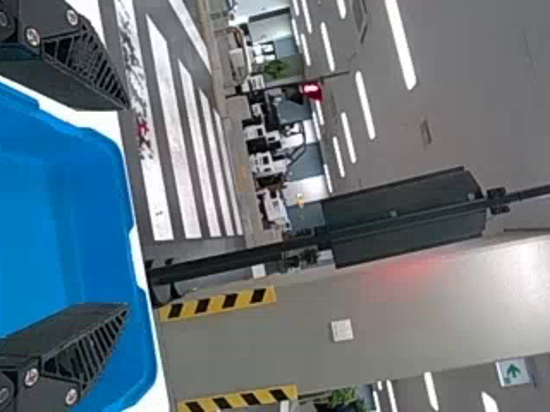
The scene depth at pixel <494, 345> is 2.32 meters.
Between pixel <385, 88> and pixel <323, 169>, the nearer to the camera turns out to be pixel <385, 88>.
Seen from the camera, pixel <389, 60> lies at a depth of 5.10 meters.
Checking pixel <284, 24> against pixel <385, 356>, the farther from the camera turns out to be pixel <284, 24>.
